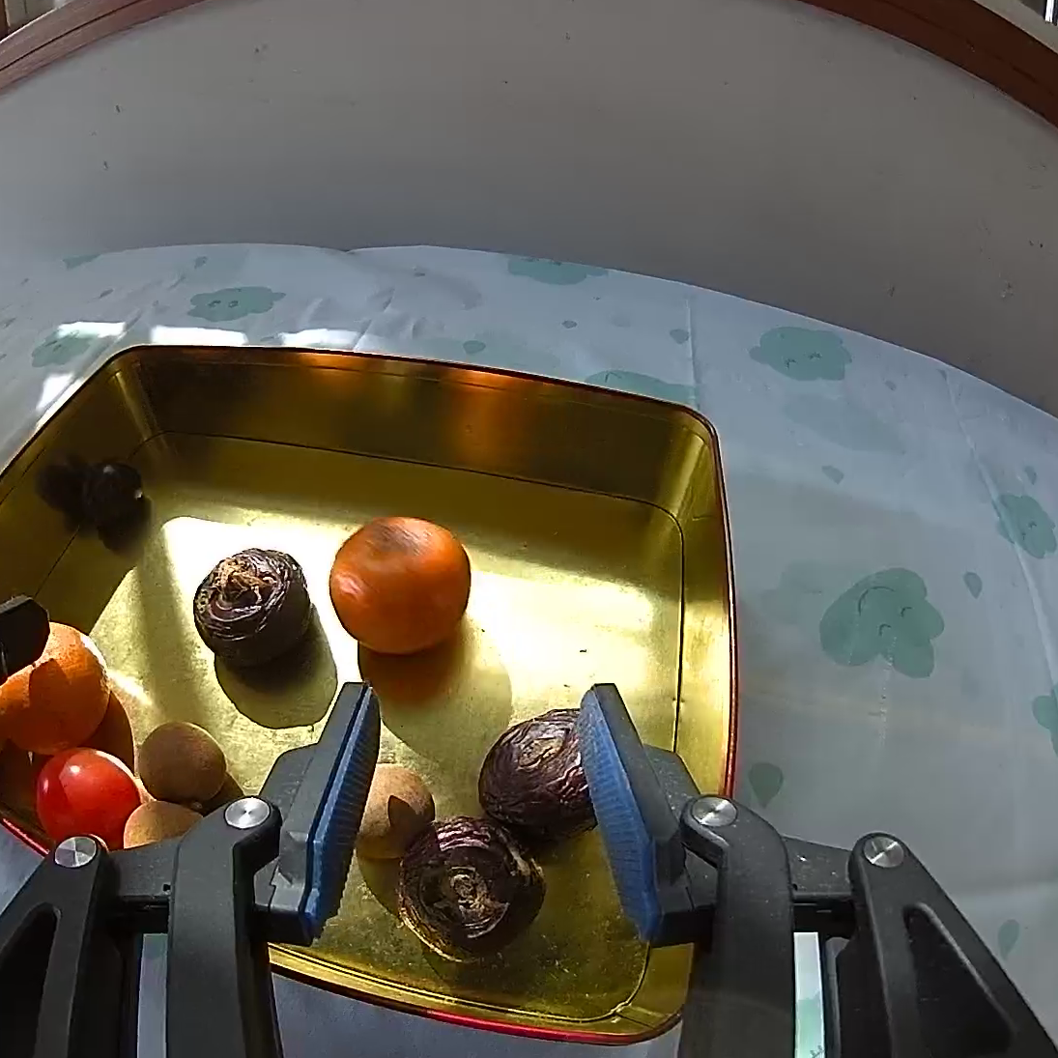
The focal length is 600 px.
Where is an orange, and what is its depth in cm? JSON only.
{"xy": [403, 573], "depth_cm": 15.9}
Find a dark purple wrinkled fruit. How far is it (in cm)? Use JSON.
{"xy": [531, 786], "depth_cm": 12.7}
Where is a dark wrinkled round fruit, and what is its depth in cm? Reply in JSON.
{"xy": [468, 891], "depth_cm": 11.6}
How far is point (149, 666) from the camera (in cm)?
17.4
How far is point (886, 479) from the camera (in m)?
0.233
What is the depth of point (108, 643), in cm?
17.8
